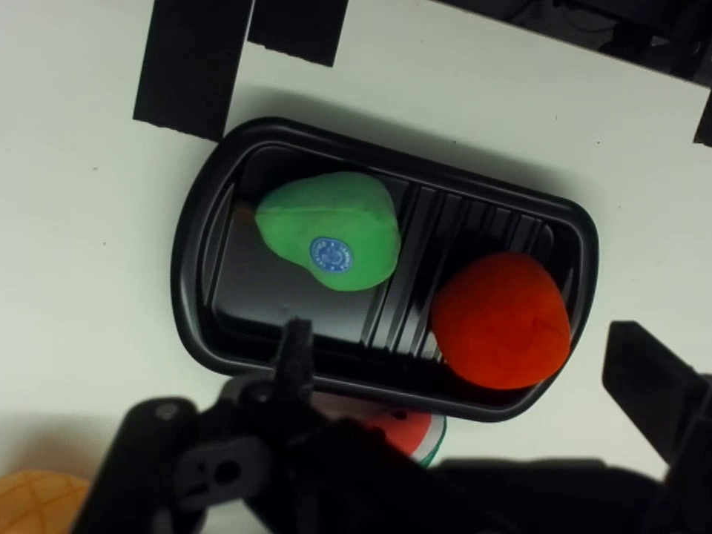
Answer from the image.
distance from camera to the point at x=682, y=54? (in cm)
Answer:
~36.6 cm
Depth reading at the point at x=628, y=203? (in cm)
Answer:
~36.4 cm
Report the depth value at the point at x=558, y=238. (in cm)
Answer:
~34.1 cm
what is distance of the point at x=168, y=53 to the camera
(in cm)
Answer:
~30.1 cm
